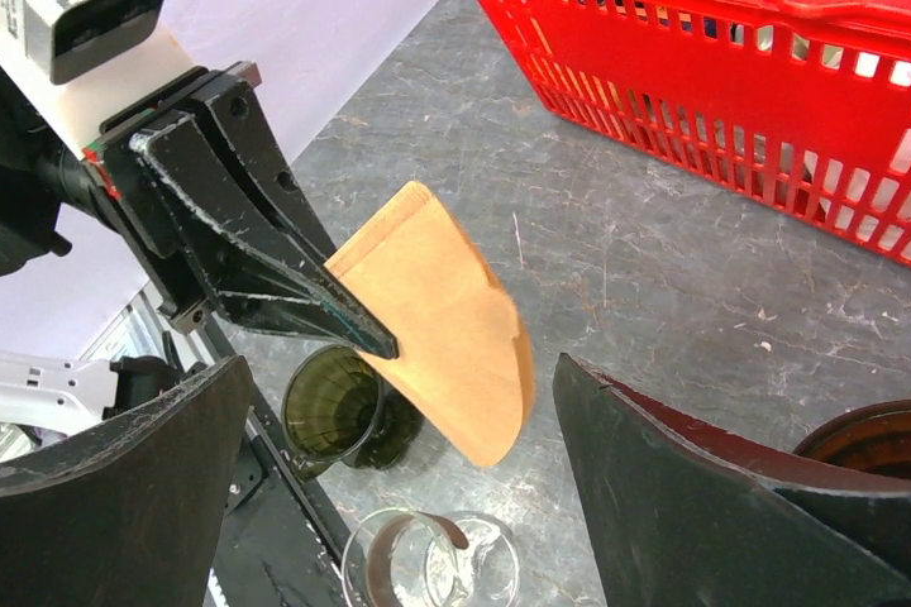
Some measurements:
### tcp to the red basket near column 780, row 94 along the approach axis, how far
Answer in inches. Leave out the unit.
8.2

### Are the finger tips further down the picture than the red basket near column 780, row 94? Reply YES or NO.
YES

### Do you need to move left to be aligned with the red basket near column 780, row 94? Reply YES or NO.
NO

